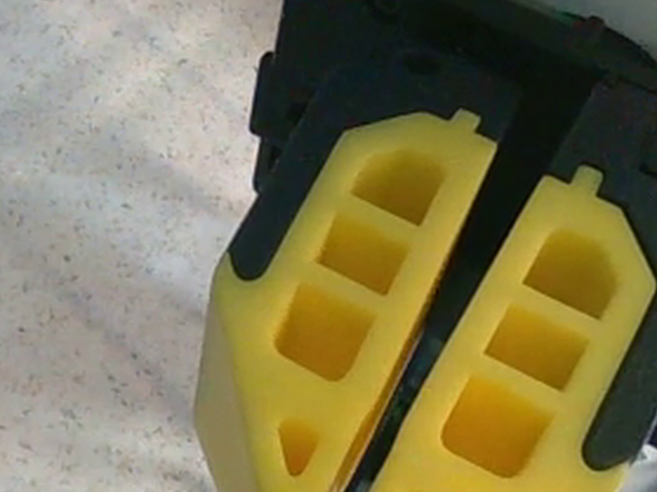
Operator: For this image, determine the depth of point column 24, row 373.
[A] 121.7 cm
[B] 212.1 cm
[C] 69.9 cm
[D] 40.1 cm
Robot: D
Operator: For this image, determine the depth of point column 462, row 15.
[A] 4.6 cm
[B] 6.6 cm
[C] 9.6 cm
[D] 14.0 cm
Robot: D
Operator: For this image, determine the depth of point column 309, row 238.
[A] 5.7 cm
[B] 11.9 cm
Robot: B
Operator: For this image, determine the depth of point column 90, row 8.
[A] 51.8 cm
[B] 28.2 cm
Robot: A
